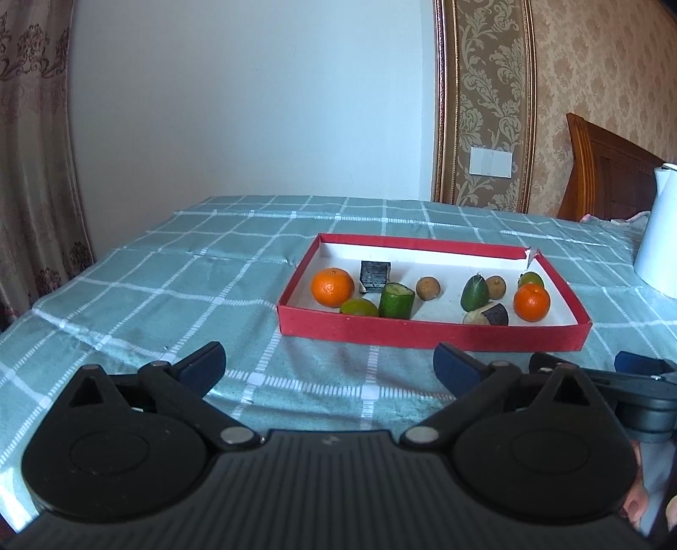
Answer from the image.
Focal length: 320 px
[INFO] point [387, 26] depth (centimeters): 76.1
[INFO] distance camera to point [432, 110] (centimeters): 83.5
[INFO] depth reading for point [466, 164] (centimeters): 89.0
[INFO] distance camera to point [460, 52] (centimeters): 73.5
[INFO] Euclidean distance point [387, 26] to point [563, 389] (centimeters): 105.3
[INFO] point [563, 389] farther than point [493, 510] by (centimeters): 3.8
